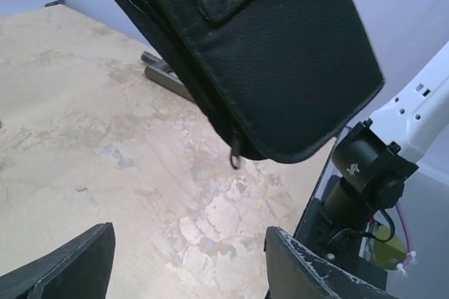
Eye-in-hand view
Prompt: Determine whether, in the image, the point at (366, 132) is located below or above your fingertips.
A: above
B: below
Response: A

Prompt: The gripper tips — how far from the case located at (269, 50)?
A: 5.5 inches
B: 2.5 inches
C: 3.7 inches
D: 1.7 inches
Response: C

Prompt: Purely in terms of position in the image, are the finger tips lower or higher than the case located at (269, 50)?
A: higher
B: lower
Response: B

